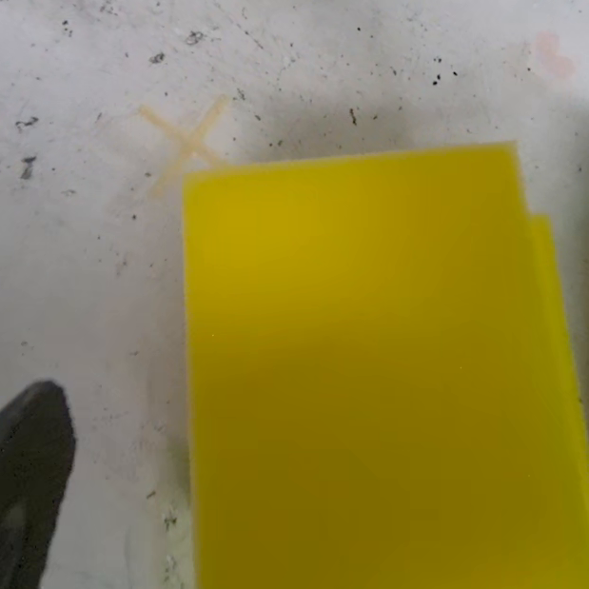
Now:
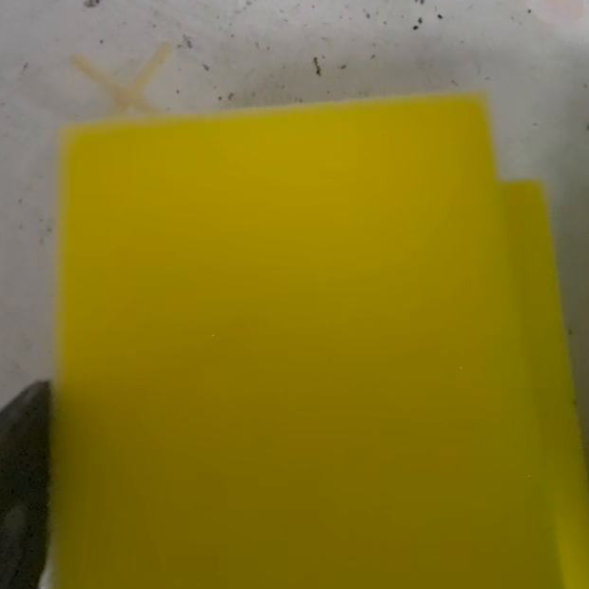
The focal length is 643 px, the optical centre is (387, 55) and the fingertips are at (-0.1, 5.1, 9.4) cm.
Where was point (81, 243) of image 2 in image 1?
[203, 277]
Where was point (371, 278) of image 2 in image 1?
[441, 296]
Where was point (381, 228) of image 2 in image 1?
[446, 256]
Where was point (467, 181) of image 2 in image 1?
[506, 218]
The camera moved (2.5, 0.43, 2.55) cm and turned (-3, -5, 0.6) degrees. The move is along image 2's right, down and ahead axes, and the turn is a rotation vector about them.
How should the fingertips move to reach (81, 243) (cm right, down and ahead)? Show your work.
In image 1: (203, 277)
Lens distortion: small
Without the rotation = (203, 277) rotated by (3, 5, -0.6) degrees = (267, 237)
Parallax in x = 267 − 81 = 186 px
Pixels from centre = 267 − 387 = -120 px
Depth = (focal length × move right − pixels from centre × move ahead) ÷ parallax = (643 × 2.5 − (-120) × 2.55) ÷ 186 = (1607.5 − (-306)) ÷ 186 = 1913.5 ÷ 186 = 10.3 cm
Right of the camera ≈ -4.9 cm
Down from the camera ≈ 2.8 cm
From the fingertips = (right, down, depth) − fingertips = (-4.9, 2.8, 10.3) − (-0.1, 5.1, 9.4) = (-4.8, -2.3, 0.9) cm
Between the fingers? no
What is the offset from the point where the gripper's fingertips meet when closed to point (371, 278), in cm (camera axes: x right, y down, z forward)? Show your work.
In image 1: (441, 296)
Lens distortion: small
Without the rotation = (441, 296) rotated by (3, 5, -0.6) degrees = (499, 260)
Parallax in x = 499 − 371 = 128 px
Pixels from centre = 499 − 387 = 112 px
Depth = (focal length × move right − pixels from centre × move ahead) ÷ parallax = (643 × 2.5 − 112 × 2.55) ÷ 128 = (1607.5 − 285.6) ÷ 128 = 1321.9 ÷ 128 = 10.3 cm
Right of the camera ≈ -0.2 cm
Down from the camera ≈ 3.3 cm
From the fingertips = (right, down, depth) − fingertips = (-0.2, 3.3, 10.3) − (-0.1, 5.1, 9.4) = (-0.1, -1.8, 0.9) cm
Between the fingers? no
